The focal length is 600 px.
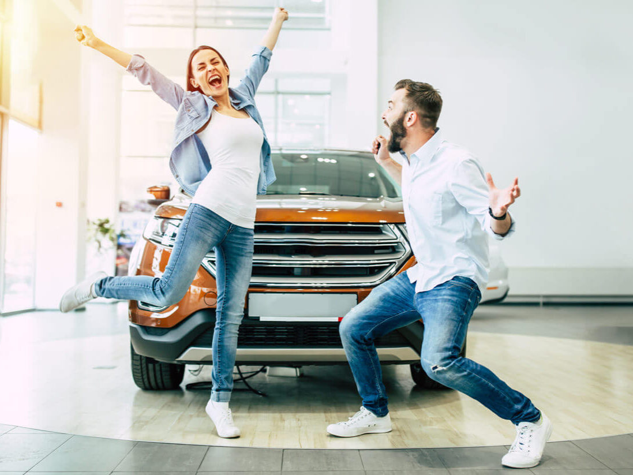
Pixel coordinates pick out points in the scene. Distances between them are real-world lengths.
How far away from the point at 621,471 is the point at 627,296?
322 inches

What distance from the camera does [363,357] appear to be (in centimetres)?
237

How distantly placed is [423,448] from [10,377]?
2.53 metres

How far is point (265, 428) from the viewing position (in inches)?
99.0

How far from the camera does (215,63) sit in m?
2.41

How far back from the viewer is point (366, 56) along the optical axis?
9.54 meters

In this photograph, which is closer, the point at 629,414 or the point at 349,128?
the point at 629,414

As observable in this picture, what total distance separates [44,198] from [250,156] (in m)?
6.16

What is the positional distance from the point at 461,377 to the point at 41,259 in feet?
22.5

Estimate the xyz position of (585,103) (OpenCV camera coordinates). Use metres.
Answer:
(4.24, -2.12, 9.47)

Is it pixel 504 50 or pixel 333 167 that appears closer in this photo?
pixel 333 167

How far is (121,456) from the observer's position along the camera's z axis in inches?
83.7

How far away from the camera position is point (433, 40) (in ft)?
31.6

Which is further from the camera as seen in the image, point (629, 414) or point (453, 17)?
point (453, 17)

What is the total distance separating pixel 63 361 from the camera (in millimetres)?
4057

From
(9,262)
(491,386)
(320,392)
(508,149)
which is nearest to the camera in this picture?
(491,386)

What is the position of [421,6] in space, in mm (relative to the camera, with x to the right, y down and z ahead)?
(1702, -3741, 9712)

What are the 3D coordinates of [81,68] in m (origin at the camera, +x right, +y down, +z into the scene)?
(-3.08, -2.21, 7.82)

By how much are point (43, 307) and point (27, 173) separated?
1757 mm

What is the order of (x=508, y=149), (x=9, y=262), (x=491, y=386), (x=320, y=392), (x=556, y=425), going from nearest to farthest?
(x=491, y=386) < (x=556, y=425) < (x=320, y=392) < (x=9, y=262) < (x=508, y=149)

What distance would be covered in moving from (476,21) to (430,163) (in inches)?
331

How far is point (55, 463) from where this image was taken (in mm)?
2034

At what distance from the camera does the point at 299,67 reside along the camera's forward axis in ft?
32.9
